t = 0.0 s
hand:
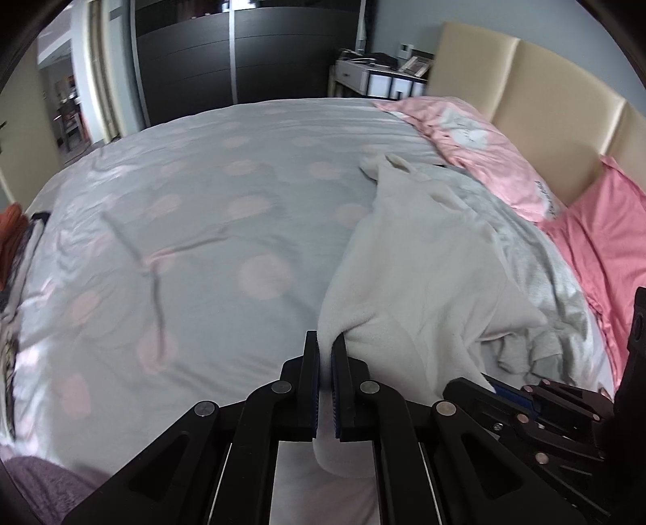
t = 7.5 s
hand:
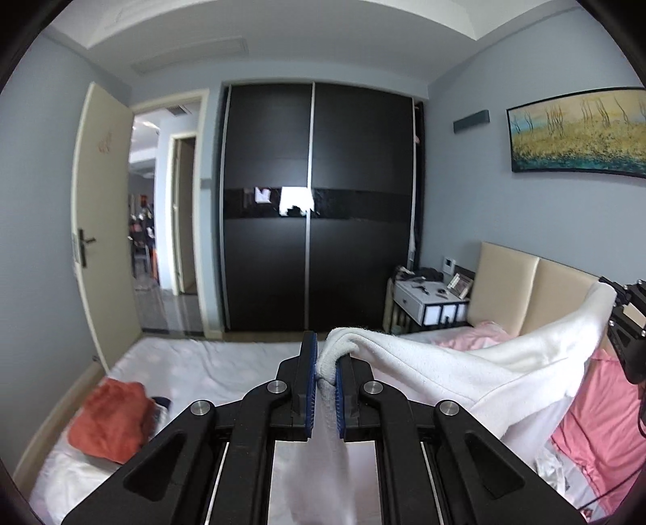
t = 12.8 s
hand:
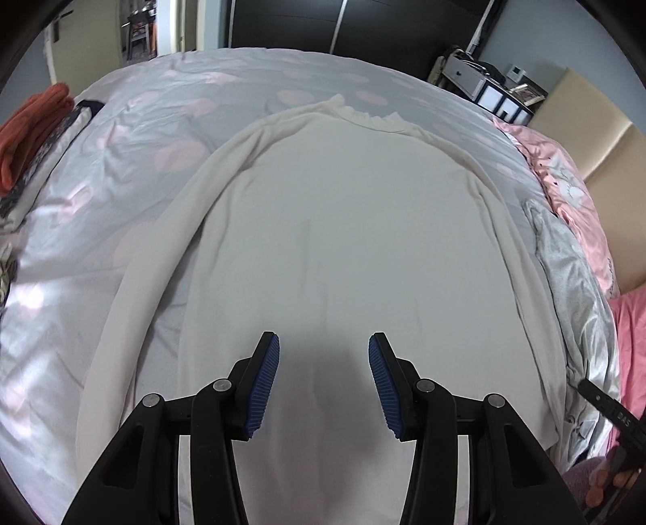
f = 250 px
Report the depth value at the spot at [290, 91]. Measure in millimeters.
381 millimetres
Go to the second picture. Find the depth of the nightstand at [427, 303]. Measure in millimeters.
1434 millimetres
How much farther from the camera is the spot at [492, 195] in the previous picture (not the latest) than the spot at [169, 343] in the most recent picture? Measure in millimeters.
1094 millimetres
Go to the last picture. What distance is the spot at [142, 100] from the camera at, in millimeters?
312 millimetres
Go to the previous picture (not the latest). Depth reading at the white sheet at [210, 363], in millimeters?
958 millimetres
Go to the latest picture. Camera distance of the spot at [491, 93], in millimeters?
713 millimetres
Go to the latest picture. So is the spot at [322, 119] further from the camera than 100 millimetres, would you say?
yep
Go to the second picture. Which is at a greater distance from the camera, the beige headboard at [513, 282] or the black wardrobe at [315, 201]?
the black wardrobe
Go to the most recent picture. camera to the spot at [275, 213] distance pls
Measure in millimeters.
238 millimetres
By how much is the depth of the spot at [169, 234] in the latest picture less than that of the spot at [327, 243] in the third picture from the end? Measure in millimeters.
151 millimetres
